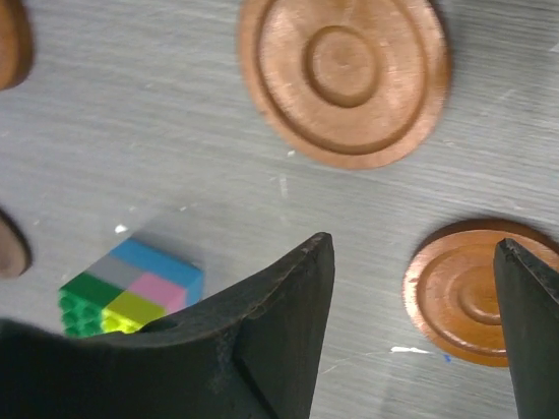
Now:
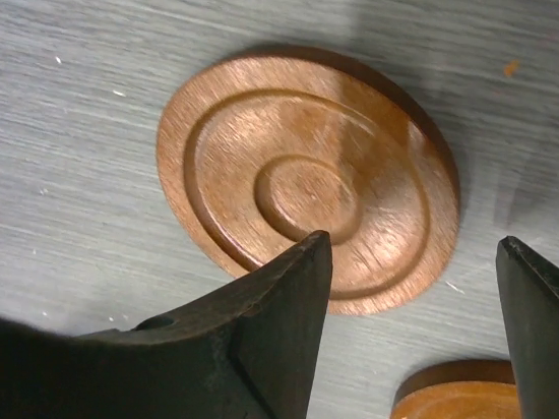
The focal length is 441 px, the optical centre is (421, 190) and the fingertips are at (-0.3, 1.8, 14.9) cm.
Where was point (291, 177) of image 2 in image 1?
[330, 50]
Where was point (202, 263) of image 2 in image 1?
[261, 143]
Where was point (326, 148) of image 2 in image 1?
[356, 19]
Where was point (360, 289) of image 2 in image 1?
[376, 145]
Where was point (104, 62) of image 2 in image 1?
out of view
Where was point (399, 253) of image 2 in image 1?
[404, 109]
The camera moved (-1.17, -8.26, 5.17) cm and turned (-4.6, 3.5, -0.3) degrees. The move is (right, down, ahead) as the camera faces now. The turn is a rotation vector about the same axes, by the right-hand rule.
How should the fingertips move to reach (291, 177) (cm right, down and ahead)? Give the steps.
Same point in image 1: (330, 50)
Lens distortion: small
Corrected for the turn = (330, 50) rotated by (4.6, -3.5, 0.3) degrees = (299, 7)
Shift in y = 7 - 177 = -170 px
Pixels from centre = 7 - 190 = -183 px
Depth = (focal length * move down - pixels from centre * move ahead) / shift = (441 * (-8.26) - (-183) * 5.17) / (-170) = (-3642.66 - (-946.11)) / (-170) = -2696.55 / (-170) = 15.9 cm
Right of the camera = (x - centre x) * depth / focal length = (291 - 421) * 15.9 / 441 = -4.7 cm
Down from the camera = (y - centre y) * depth / focal length = (177 - 190) * 15.9 / 441 = -0.5 cm
From the fingertips = (right, down, depth) - fingertips = (-4.7, -0.5, 15.9) - (-0.3, 1.8, 14.9) = (-4.4, -2.3, 1.0) cm
Between the fingers? no
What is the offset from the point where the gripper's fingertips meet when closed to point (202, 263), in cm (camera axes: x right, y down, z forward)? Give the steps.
Same point in image 1: (261, 143)
Lens distortion: small
Corrected for the turn = (261, 143) rotated by (4.6, -3.5, 0.3) degrees = (228, 104)
Shift in y = 104 - 263 = -159 px
Pixels from centre = 104 - 190 = -86 px
Depth = (focal length * move down - pixels from centre * move ahead) / shift = (441 * (-8.26) - (-86) * 5.17) / (-159) = (-3642.66 - (-444.62)) / (-159) = -3198.04 / (-159) = 20.1 cm
Right of the camera = (x - centre x) * depth / focal length = (202 - 421) * 20.1 / 441 = -10.0 cm
Down from the camera = (y - centre y) * depth / focal length = (263 - 190) * 20.1 / 441 = 3.3 cm
From the fingertips = (right, down, depth) - fingertips = (-10.0, 3.3, 20.1) - (-0.3, 1.8, 14.9) = (-9.7, 1.5, 5.2) cm
Between the fingers? no
